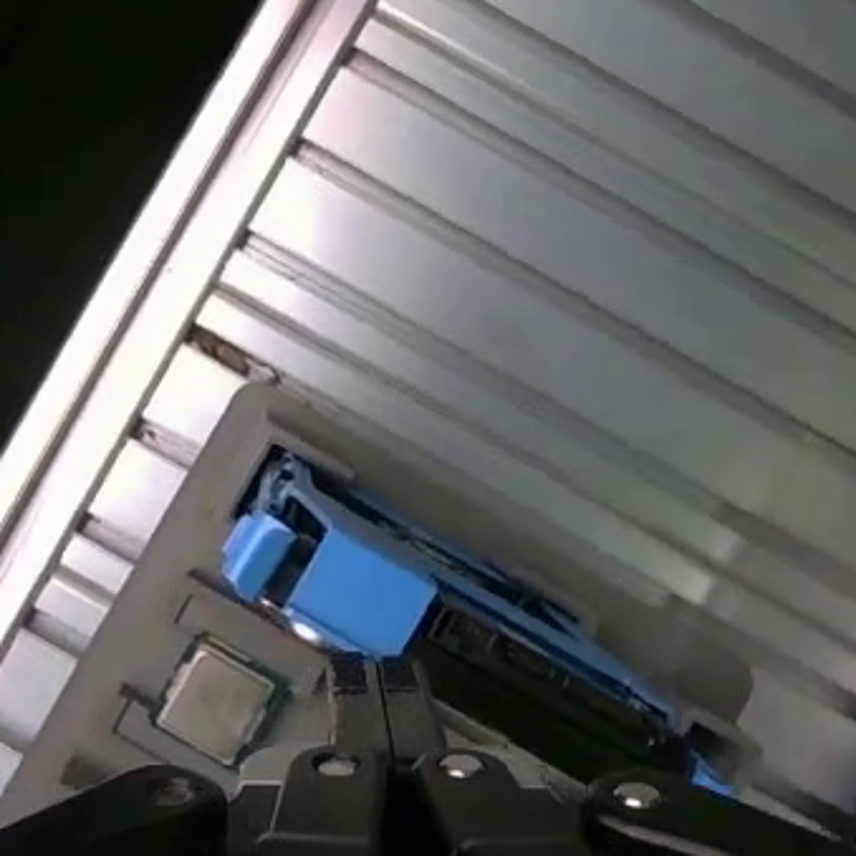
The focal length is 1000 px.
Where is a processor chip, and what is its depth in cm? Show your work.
Position in the image: (218, 698)
Edge pixels: (171, 678), (259, 728)
Size in pixels = sqrt((259 - 171)^2 + (728 - 678)^2) = 101 px
Actual size: about 3.5 cm
Depth = focal length * actual size / size in pixels = 1000 * 3.5 / 101 = 34.7 cm
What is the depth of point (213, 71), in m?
1.215
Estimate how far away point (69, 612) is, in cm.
36.3
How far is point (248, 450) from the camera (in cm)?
35.4
